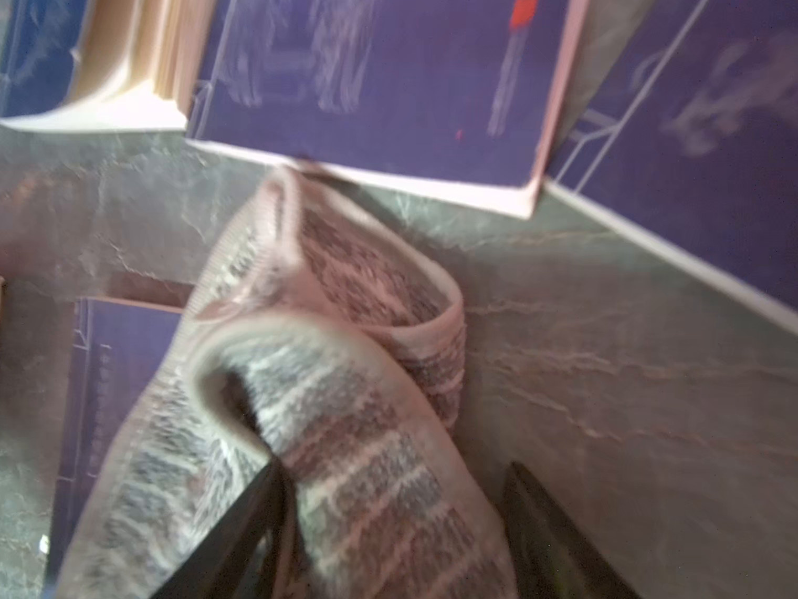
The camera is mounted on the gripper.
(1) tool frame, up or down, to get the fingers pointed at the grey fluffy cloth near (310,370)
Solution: Up
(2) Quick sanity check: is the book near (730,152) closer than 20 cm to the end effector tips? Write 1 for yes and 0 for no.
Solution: 1
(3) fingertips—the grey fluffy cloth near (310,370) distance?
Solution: Approx. 1.5 in
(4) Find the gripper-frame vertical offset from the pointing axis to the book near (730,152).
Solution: Up 3.1 in
